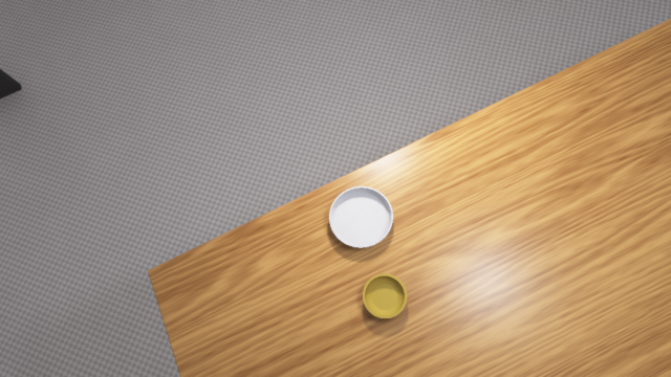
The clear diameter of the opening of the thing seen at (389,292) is 8 cm.
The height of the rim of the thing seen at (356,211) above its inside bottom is 2 cm.
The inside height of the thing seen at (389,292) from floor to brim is 2 cm.
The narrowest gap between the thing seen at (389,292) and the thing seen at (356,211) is 6 cm.
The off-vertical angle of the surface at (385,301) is 90°.
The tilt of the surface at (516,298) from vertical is 90°.
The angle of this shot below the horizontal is 68°.
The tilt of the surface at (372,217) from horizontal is 0°.
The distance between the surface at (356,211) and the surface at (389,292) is 19 cm.
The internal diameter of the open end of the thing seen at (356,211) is 13 cm.
